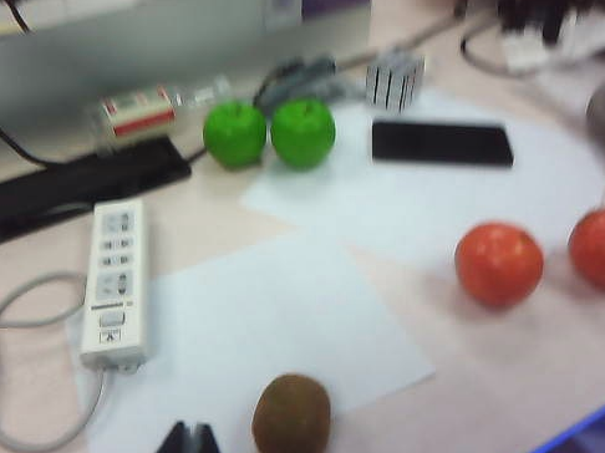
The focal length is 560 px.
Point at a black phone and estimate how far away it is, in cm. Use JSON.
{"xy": [401, 142], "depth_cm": 72.6}
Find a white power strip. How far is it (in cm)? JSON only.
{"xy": [116, 293], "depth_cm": 53.9}
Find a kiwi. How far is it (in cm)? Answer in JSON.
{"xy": [293, 407], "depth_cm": 42.9}
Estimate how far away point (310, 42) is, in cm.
85.9
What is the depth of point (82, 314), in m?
0.57
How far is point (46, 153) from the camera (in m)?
0.77
